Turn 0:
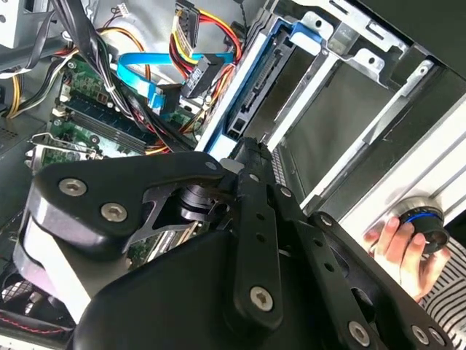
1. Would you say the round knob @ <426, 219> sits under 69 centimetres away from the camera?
Yes
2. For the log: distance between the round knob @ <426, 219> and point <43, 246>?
Approx. 43.0 centimetres
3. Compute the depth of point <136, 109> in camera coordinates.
Approx. 26.3 centimetres
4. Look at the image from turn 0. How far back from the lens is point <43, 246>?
Approx. 6.7 centimetres
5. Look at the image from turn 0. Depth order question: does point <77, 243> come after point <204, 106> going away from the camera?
No
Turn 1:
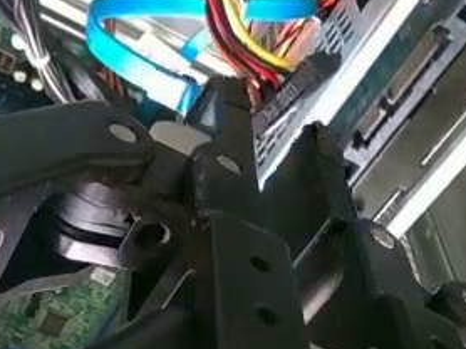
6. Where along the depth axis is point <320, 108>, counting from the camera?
Approx. 19.4 centimetres
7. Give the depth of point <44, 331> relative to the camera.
Approx. 42.7 centimetres
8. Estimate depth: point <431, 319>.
Approx. 9.8 centimetres
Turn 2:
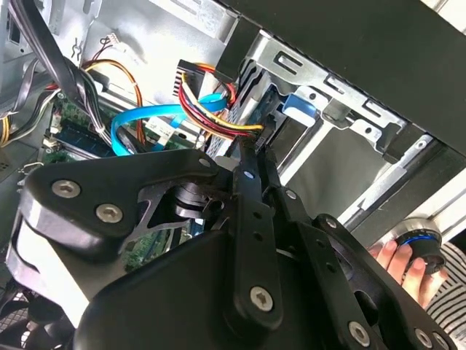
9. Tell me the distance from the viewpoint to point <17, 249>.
Approx. 7.3 centimetres
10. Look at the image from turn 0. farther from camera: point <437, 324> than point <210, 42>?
No
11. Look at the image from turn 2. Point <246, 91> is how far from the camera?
Approx. 18.7 centimetres
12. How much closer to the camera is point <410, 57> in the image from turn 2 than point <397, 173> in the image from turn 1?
8.4 centimetres
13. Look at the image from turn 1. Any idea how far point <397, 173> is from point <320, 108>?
Approx. 3.0 centimetres
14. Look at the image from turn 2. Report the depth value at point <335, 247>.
Approx. 11.1 centimetres
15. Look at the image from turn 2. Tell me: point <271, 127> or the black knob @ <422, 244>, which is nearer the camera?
Point <271, 127>
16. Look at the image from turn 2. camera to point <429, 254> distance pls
Approx. 36.5 centimetres
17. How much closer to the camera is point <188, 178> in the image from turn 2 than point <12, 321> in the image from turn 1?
31.9 centimetres
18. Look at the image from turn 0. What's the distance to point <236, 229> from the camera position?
Approx. 8.4 centimetres
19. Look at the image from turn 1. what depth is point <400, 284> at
Approx. 11.2 centimetres
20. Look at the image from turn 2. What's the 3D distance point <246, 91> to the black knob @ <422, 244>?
Approx. 33.5 centimetres
